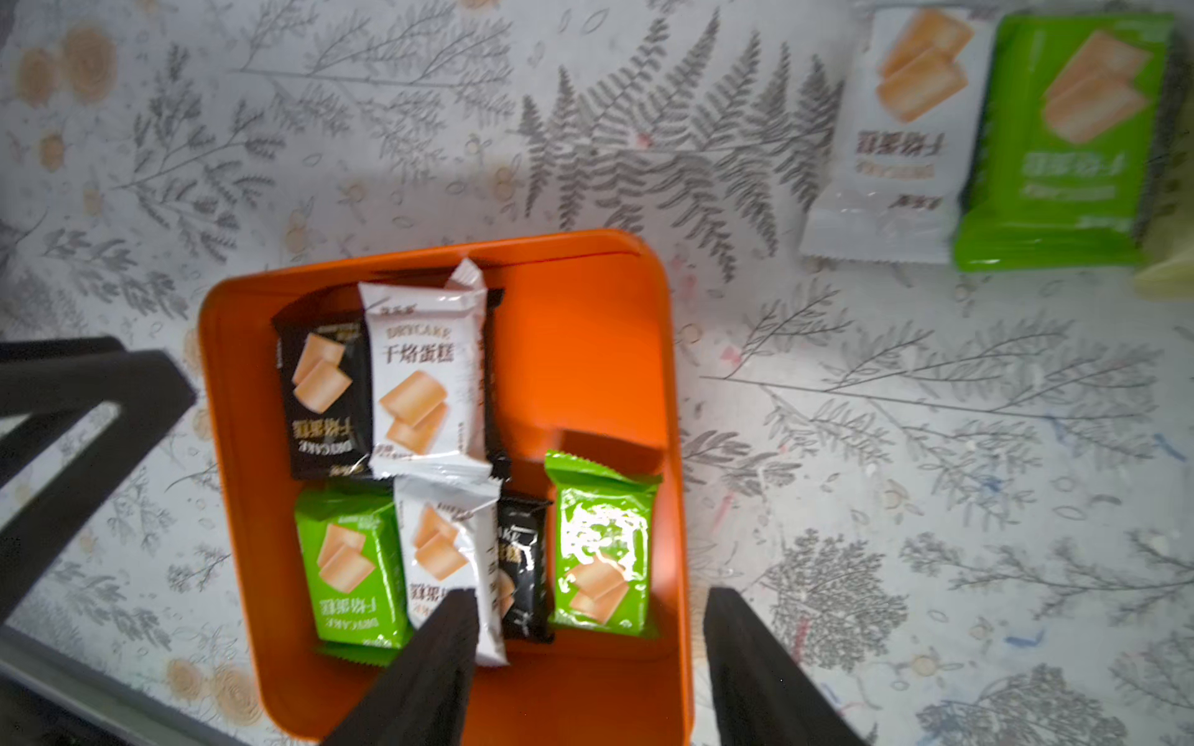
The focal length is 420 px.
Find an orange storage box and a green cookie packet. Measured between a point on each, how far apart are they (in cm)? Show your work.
Orange storage box: at (582, 322), depth: about 19.2 cm
Green cookie packet: at (346, 524), depth: about 19.0 cm
Gap in the image plane: about 13.7 cm
Depth gap = 19.2 - 19.0 = 0.2 cm
Distance = sqrt(gap in the image plane^2 + depth gap^2) = sqrt(13.7^2 + 0.2^2) = 13.7 cm
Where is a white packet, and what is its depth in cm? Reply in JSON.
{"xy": [885, 213], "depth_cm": 15.7}
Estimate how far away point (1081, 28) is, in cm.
13.7
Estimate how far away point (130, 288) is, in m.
0.243
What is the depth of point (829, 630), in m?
0.189
